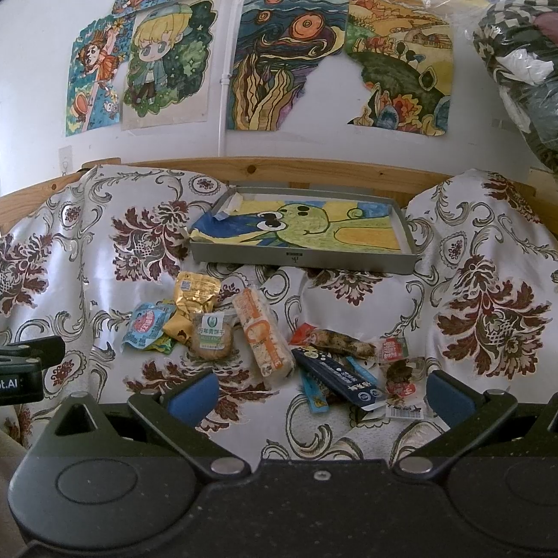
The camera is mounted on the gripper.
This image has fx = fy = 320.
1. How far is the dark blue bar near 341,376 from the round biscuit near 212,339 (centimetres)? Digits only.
15.9
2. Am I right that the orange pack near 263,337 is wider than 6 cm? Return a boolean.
false
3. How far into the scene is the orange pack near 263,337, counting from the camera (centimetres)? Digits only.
35.9
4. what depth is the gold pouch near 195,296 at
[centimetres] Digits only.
40.7
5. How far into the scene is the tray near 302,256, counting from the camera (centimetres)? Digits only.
47.1
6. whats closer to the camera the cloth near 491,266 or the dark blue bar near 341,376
dark blue bar
